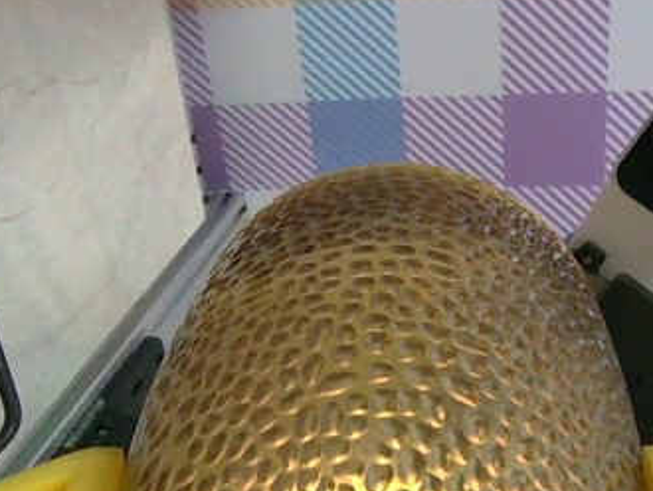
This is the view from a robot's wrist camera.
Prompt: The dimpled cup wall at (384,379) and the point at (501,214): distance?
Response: 3.8 centimeters.

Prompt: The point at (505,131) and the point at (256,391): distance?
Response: 63.0 centimeters.

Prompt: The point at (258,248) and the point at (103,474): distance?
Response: 3.2 centimeters.

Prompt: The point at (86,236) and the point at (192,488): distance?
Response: 45.3 centimeters.

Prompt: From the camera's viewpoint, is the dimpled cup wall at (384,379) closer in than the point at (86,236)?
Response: Yes.

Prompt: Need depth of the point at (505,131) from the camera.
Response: 67.6 centimeters.

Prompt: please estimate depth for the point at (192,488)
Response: 7.4 centimeters.

